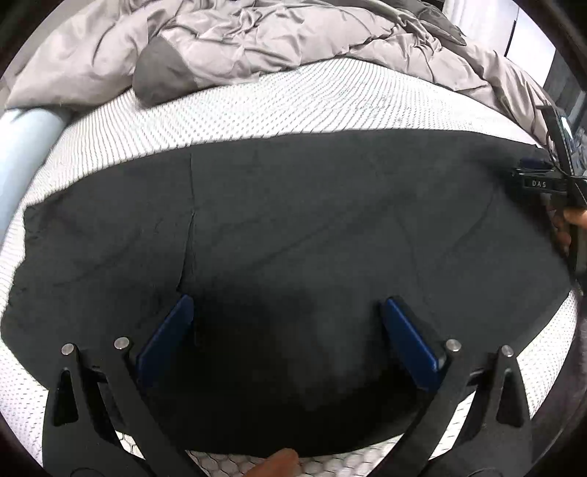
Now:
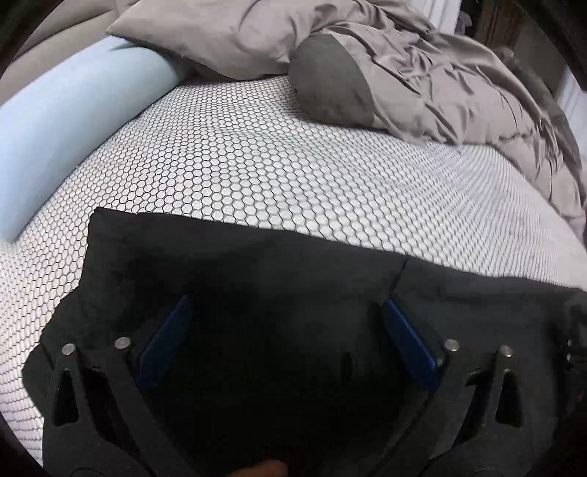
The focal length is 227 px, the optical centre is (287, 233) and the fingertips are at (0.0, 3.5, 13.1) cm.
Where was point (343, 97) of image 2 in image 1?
[166, 78]
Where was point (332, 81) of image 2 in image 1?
[154, 70]
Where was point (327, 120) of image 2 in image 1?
[163, 100]
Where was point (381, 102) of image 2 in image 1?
[198, 66]
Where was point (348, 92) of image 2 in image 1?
[168, 72]
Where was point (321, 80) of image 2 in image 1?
[147, 73]
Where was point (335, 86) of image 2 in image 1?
[156, 73]
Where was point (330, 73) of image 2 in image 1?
[153, 65]
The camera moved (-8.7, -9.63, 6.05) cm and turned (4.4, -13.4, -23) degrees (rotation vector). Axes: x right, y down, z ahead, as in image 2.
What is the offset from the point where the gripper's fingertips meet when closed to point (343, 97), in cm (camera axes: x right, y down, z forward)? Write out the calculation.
Match in image 1: (166, 78)
Lens distortion: too large to triangulate
Estimated depth ≈ 24.3 cm
Right of the camera ≈ 7.0 cm
Down from the camera ≈ -17.1 cm
From the fingertips = (right, down, depth) - fingertips = (7.0, -17.1, 24.3) - (0.0, 3.5, 13.1) = (7.0, -20.6, 11.2) cm
Would the fingertips close on that exact spot? no
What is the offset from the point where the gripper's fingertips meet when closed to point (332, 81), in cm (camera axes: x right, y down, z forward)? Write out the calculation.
Match in image 1: (154, 70)
Lens distortion: too large to triangulate
Estimated depth ≈ 23.4 cm
Right of the camera ≈ 5.6 cm
Down from the camera ≈ -19.1 cm
From the fingertips = (right, down, depth) - fingertips = (5.6, -19.1, 23.4) - (0.0, 3.5, 13.1) = (5.6, -22.6, 10.3) cm
Would the fingertips close on that exact spot? no
